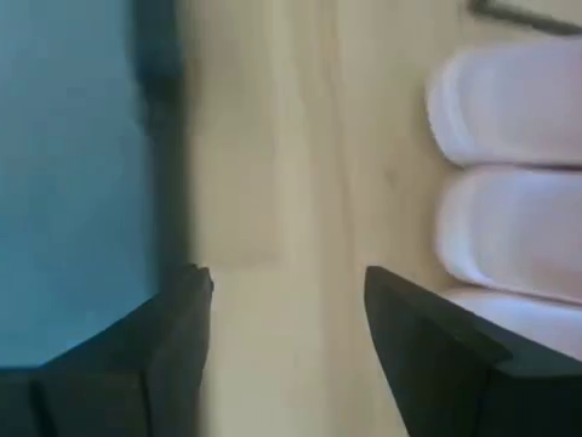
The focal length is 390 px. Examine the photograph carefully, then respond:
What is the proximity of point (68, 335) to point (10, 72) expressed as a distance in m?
0.153

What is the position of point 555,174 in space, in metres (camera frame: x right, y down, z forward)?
(0.169, -0.028, 0.263)

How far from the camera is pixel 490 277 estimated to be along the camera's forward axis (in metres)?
0.250

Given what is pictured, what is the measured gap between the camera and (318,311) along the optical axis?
0.242 meters

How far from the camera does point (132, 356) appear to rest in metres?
0.057

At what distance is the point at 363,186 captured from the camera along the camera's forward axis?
258mm

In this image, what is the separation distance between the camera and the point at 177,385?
0.071 metres

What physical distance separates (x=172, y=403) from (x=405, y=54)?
0.893ft

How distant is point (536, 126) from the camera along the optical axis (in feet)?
0.896

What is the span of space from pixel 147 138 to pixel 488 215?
21.0 centimetres

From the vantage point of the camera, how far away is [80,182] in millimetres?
215

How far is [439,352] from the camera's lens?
0.072m

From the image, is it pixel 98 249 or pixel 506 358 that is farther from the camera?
pixel 98 249

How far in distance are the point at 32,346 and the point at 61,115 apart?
0.429ft

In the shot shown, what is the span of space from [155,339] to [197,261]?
16.7cm

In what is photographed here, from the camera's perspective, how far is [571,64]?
29.0cm

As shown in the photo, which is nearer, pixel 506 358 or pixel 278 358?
pixel 506 358

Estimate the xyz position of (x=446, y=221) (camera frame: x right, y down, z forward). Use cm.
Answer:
(9.8, 0.2, 25.5)

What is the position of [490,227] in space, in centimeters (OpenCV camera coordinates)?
(12.0, 0.5, 24.6)

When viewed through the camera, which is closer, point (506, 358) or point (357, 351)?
point (506, 358)
